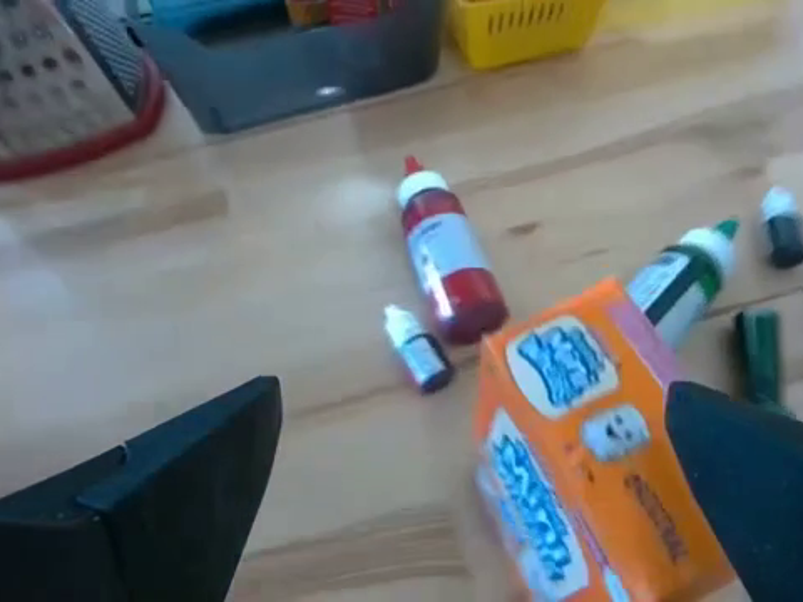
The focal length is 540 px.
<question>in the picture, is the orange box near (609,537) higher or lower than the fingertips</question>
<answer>lower</answer>
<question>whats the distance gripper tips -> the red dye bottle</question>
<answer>approx. 14.7 cm</answer>
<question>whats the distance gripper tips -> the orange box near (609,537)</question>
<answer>approx. 4.0 cm</answer>
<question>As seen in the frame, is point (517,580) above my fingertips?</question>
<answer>no</answer>
